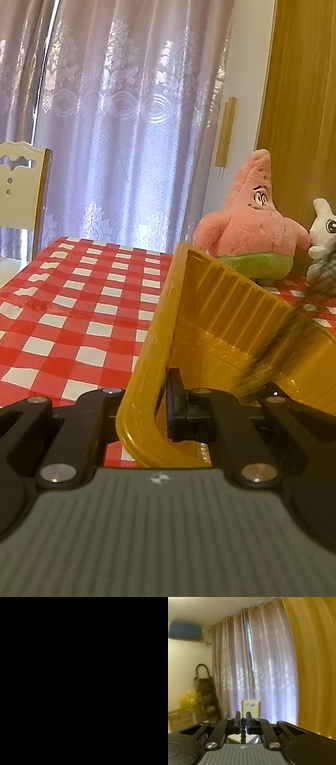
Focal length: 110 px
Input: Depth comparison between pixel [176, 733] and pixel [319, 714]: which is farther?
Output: pixel [319, 714]
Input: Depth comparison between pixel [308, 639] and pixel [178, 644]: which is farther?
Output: pixel [178, 644]
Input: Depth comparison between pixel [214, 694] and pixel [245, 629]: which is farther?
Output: pixel [214, 694]
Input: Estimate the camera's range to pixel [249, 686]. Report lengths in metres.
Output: 1.79 meters
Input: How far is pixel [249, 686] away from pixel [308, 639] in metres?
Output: 1.34 meters
